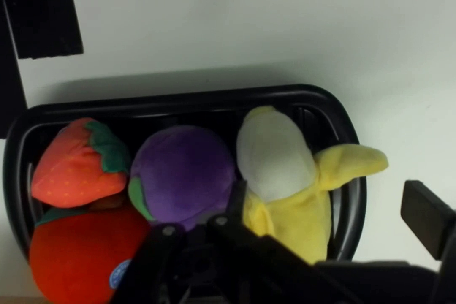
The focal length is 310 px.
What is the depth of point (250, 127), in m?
0.188
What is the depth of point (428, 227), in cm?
13.6
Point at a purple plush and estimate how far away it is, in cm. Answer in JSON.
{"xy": [183, 167], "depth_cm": 17.9}
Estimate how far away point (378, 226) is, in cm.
25.8
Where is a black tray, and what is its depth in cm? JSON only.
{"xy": [213, 110], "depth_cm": 21.1}
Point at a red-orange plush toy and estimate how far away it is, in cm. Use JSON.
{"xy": [83, 165], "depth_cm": 18.8}
